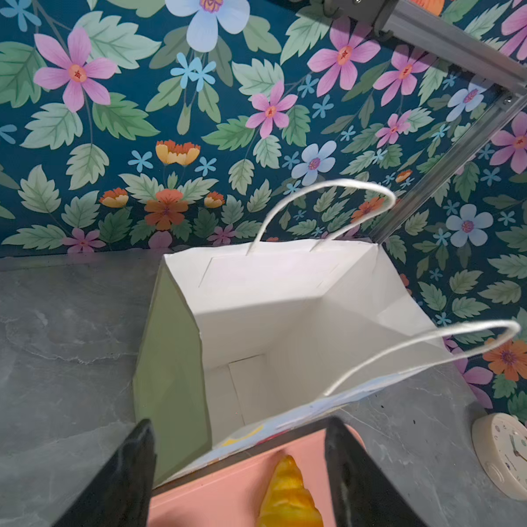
Seen in this image, does the gripper lie left or right of the glossy golden croissant at (287, 509)? Format: JSON
=> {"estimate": "left"}
In this photo, which way must the bag at (328, 324) travel vertically to reach the glossy golden croissant at (287, 509): up or down? Format: JSON
=> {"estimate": "down"}
Hey, can you tell whether the gripper is left or right of the bag at (328, 324) in this picture? Format: JSON
=> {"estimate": "left"}
